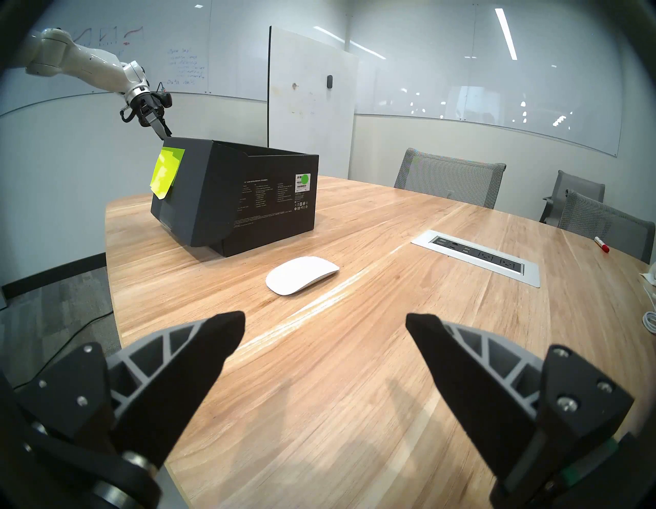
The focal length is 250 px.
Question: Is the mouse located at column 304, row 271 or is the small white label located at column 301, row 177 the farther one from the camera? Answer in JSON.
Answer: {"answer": "small white label"}

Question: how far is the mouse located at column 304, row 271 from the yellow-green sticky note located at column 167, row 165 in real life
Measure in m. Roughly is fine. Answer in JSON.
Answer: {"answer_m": 0.32}

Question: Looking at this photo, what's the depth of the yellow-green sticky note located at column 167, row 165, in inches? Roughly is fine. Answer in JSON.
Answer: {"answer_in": 16}

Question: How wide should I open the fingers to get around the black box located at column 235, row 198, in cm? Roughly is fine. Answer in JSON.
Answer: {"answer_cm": 27}

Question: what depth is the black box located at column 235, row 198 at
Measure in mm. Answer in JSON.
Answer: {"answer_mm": 373}

